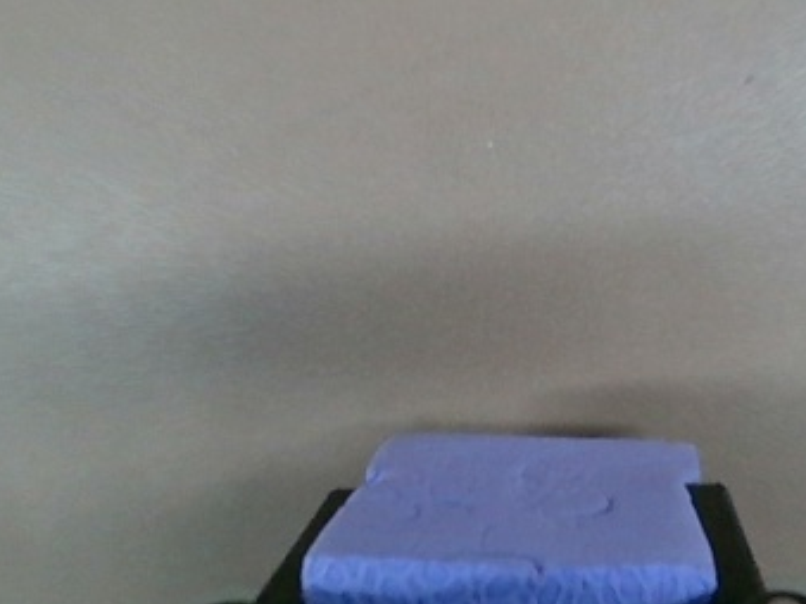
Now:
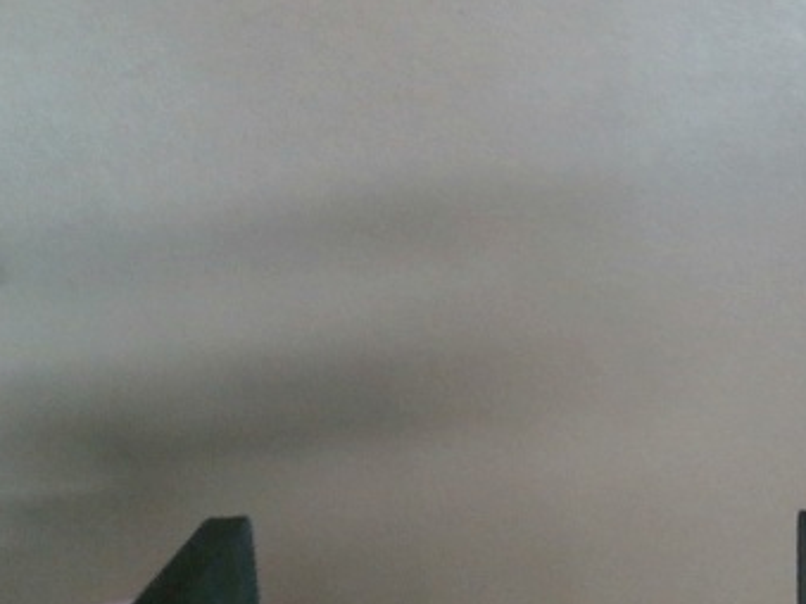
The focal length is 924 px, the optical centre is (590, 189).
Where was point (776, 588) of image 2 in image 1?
out of view
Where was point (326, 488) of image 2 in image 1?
out of view
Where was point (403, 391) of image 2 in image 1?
out of view
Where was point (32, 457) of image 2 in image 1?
out of view
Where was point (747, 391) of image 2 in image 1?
out of view
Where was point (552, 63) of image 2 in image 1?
out of view
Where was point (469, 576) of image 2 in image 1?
out of view
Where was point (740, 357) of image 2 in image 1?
out of view
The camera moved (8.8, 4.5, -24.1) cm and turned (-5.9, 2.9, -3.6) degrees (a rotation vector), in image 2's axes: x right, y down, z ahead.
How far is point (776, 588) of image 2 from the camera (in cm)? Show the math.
Match in image 1: out of view, so can't triangulate
Estimated depth ≈ 47.4 cm
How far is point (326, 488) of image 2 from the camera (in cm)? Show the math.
Match in image 1: out of view, so can't triangulate
Estimated depth ≈ 47.1 cm
